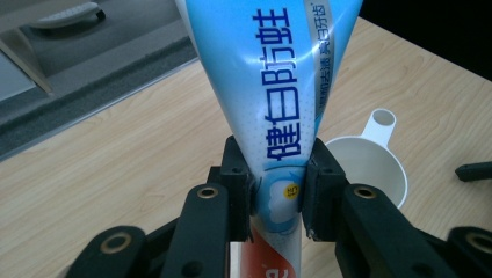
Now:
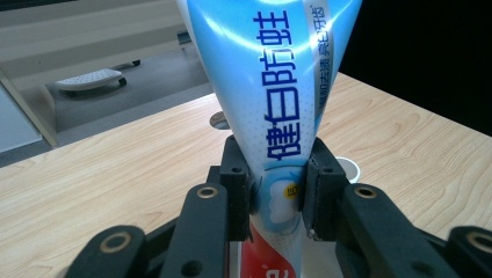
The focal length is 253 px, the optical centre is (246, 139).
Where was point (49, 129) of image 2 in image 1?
[38, 74]
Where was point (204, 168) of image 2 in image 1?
hidden
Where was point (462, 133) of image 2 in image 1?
[456, 73]
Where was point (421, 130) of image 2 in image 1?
[424, 71]
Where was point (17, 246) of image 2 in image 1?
[128, 184]
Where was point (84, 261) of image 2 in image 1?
on the gripper
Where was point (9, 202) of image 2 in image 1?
[100, 152]
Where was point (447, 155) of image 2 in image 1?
[443, 93]
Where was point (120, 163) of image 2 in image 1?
[178, 115]
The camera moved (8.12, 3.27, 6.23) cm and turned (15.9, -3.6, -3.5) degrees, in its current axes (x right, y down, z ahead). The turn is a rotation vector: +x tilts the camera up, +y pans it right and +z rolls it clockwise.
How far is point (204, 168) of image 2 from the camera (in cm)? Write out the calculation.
Same point in image 1: hidden, so can't triangulate
Depth ≈ 30.4 cm
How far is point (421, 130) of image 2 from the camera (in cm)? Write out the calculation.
Same point in image 1: (424, 71)
Lens distortion: small
Without the rotation = (424, 71) rotated by (-15.9, 3.6, 3.5) degrees = (445, 153)
Disparity in x = 445 − 421 = 24 px
Pixels from centre = 445 − 246 = 199 px
Depth = (focal length × move right − pixels from centre × move ahead) / disparity = (253 × 8.12 − 199 × 6.23) / 24 = (2054.36 − 1239.77) / 24 = 814.59 / 24 = 33.9 cm
